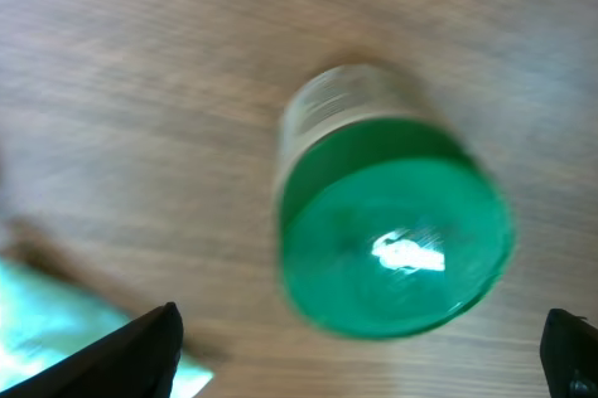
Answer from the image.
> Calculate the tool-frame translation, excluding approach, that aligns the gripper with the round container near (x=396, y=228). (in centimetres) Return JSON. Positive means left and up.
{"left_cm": -0.9, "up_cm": 1.5}
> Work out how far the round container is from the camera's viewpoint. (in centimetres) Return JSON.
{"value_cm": 10.6}
